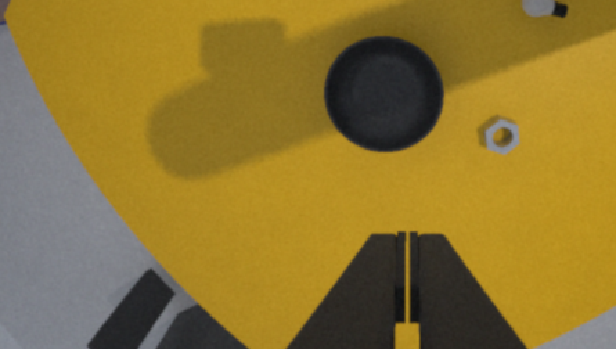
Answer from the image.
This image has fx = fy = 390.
the bowl at pixel (384, 93) range from camera = 35.3 cm.
the bulb at pixel (541, 4) distance to camera = 25.7 cm.
distance from camera to the nut at pixel (504, 143) = 33.6 cm.
the surface at (154, 337) observed depth = 184.4 cm.
range the bowl at pixel (384, 93) to the nut at pixel (504, 143) = 12.7 cm.
the surface at (194, 63) → the bulb at pixel (541, 4) length = 35.0 cm.
depth at the surface at (194, 63) = 39.9 cm.
